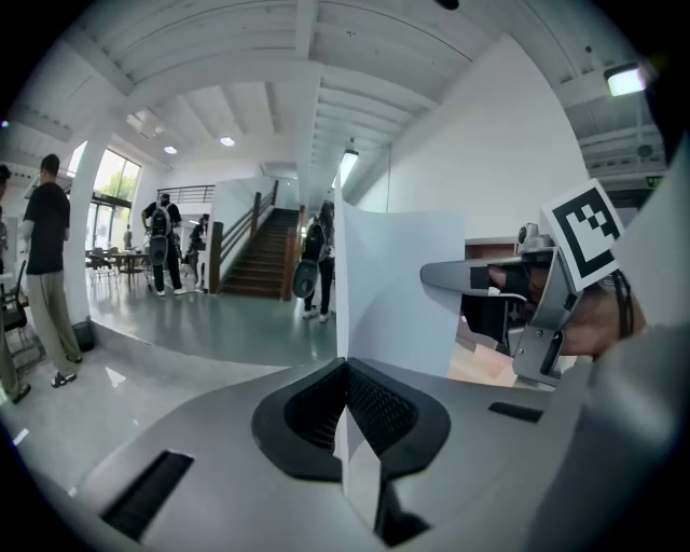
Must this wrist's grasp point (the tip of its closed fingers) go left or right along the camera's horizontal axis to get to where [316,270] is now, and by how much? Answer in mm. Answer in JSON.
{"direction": "left", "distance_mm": 338}

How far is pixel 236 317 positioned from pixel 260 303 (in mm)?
705

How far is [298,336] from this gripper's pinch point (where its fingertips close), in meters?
1.691

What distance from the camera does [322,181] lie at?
138.42 inches

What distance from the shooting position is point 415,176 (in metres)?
1.465

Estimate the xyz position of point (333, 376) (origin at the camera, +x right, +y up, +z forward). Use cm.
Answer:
(-0.6, -6.0, 8.8)

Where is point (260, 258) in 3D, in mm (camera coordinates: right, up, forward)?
(-1968, 442, 3601)

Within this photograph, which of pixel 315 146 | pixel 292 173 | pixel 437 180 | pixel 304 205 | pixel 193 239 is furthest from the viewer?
pixel 304 205

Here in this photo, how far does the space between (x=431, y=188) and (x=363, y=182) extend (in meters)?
2.309

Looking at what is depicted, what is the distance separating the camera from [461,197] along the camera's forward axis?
93.3 cm

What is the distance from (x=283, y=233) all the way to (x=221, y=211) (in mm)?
1950

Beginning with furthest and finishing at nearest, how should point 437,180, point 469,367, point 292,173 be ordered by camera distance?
point 292,173 > point 437,180 > point 469,367

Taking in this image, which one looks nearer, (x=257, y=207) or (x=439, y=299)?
(x=439, y=299)

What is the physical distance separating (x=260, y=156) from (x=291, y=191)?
1801 mm

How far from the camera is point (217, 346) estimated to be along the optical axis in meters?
1.154

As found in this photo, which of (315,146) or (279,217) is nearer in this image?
(315,146)

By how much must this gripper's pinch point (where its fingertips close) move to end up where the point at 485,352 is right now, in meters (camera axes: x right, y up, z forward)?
(0.663, -0.302, 0.472)

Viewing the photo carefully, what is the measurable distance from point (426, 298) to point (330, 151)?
3.083 m

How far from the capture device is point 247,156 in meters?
3.152

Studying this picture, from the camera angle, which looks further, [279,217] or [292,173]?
[279,217]

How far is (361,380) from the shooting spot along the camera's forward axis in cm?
8.4

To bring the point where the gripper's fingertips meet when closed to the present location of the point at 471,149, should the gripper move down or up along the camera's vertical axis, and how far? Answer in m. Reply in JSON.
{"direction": "up", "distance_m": 0.944}

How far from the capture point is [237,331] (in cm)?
150.9

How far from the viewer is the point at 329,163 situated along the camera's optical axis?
271.8 cm

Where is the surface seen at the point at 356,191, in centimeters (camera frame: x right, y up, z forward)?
(31.6, 209.9, 370.8)

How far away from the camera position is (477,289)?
4.41 inches

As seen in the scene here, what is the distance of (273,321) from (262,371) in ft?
3.096
